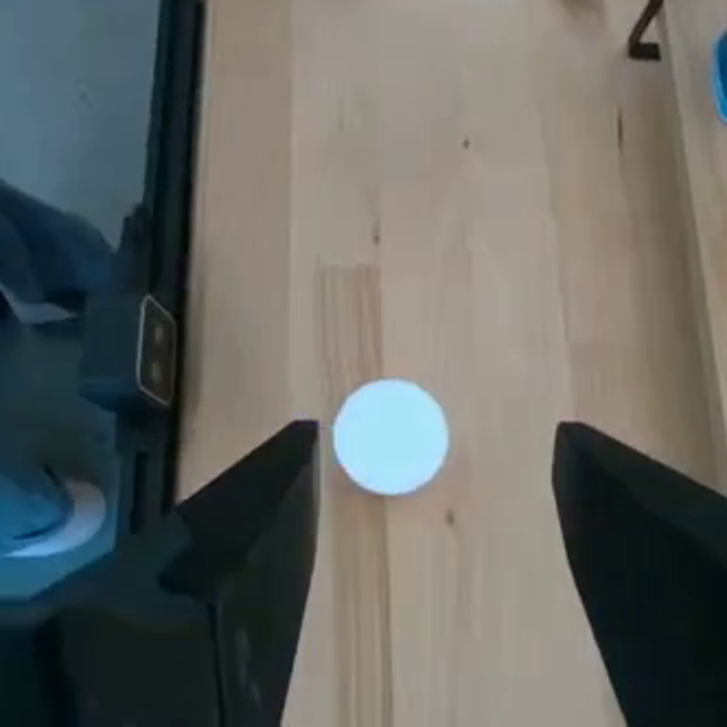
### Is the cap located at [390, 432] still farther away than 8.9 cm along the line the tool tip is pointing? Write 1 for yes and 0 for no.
1

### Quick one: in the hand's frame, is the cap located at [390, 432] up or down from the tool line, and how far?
Down 8.0 cm.

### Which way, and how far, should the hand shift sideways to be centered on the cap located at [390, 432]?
Left 0.6 cm.

